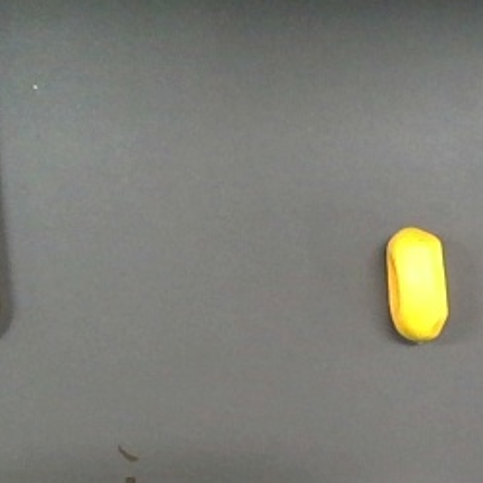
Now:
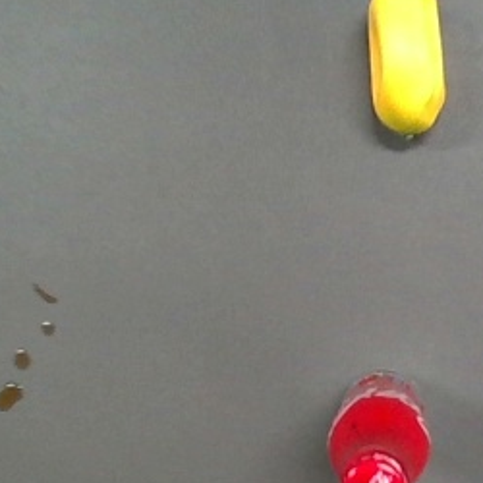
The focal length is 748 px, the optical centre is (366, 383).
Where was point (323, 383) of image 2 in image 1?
out of view
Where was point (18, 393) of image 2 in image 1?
out of view
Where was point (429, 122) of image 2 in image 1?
[437, 334]
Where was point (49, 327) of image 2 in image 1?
[131, 479]
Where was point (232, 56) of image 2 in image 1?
[278, 273]
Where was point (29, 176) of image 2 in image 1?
[115, 364]
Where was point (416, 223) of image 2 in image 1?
[424, 401]
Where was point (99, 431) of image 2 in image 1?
out of view
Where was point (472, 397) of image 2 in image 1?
out of view
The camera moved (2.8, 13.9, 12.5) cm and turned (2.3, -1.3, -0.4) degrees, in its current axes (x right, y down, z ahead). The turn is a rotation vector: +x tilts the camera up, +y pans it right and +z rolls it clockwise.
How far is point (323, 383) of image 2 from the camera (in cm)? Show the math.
Same point in image 1: out of view, so can't triangulate
Estimated depth ≈ 48.4 cm
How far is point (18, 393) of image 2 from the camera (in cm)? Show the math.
Same point in image 1: out of view, so can't triangulate
Estimated depth ≈ 49.0 cm
